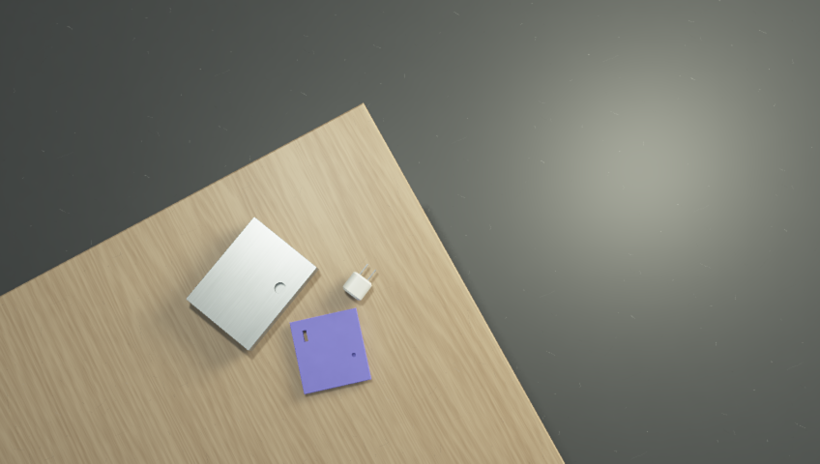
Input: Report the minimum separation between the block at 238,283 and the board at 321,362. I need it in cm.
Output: About 1.5 centimetres.
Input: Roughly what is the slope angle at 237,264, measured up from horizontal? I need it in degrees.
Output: About 0°.
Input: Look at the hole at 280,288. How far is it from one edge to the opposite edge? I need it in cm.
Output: About 1.5 centimetres.
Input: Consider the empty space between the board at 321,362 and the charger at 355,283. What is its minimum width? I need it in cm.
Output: About 1.0 centimetres.
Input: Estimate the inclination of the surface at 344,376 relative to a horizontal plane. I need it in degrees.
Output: About 0°.
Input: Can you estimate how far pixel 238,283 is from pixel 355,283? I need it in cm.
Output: About 14.9 centimetres.
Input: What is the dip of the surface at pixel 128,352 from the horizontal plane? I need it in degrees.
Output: About 0°.
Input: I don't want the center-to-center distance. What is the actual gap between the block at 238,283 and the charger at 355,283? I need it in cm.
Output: About 4.0 centimetres.
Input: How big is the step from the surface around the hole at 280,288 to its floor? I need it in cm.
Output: About 0.8 centimetres.
